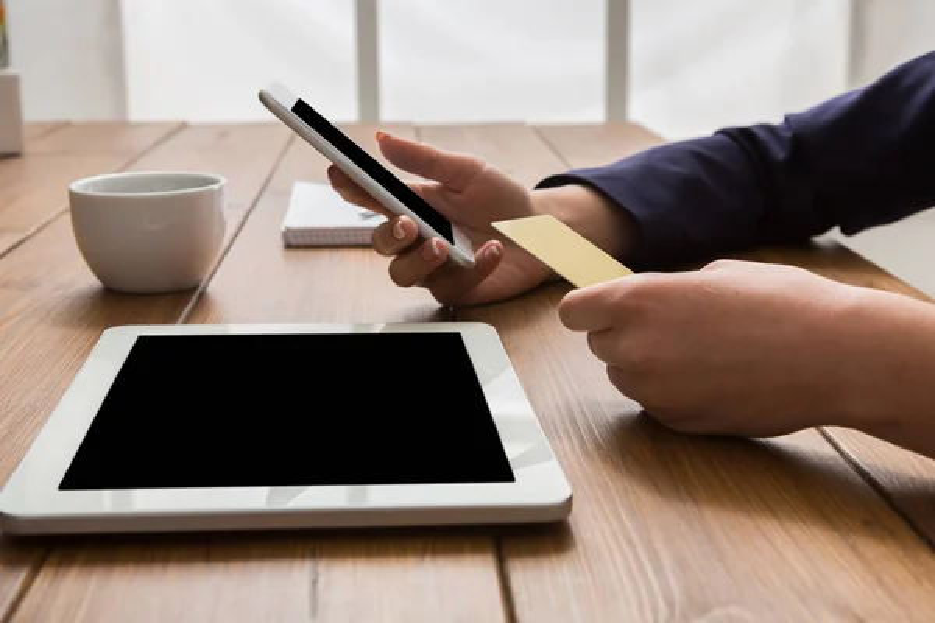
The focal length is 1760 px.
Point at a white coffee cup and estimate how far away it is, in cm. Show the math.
Position in the image: (150, 228)
Opposite edges: (72, 228), (226, 228)
Apparent size = 226 - 72 = 154 px
Actual size ≈ 8.4 cm
Depth = focal length × actual size / apparent size = 1760 × 8.4 / 154 = 96.0 cm
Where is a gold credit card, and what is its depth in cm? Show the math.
Position in the image: (563, 249)
Opposite edges: (491, 223), (625, 276)
Apparent size = √((625 - 491)² + (276 - 223)²) = 144 px
Actual size ≈ 6.6 cm
Depth = focal length × actual size / apparent size = 1760 × 6.6 / 144 = 80.7 cm
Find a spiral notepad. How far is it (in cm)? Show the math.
Position in the image: (326, 218)
Opposite edges: (285, 211), (385, 220)
Apparent size = √((385 - 285)² + (220 - 211)²) = 100 px
Actual size ≈ 6.4 cm
Depth = focal length × actual size / apparent size = 1760 × 6.4 / 100 = 112.6 cm
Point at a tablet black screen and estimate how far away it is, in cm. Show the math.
Position in the image: (290, 415)
Opposite edges: (94, 421), (486, 408)
Apparent size = √((486 - 94)² + (421 - 408)²) = 392 px
Actual size ≈ 16.4 cm
Depth = focal length × actual size / apparent size = 1760 × 16.4 / 392 = 73.6 cm
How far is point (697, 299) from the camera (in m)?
0.744
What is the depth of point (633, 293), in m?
0.753
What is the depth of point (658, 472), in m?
0.726
